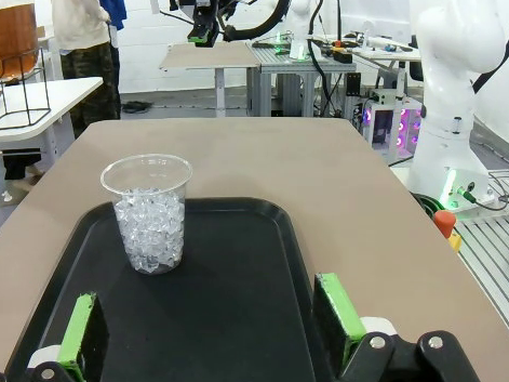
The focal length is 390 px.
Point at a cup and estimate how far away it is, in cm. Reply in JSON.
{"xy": [149, 225], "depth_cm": 37.7}
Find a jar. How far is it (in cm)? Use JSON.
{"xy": [4, 25], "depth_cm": 74.4}
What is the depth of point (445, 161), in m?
0.677
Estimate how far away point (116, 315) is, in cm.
35.4
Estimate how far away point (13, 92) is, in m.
1.172
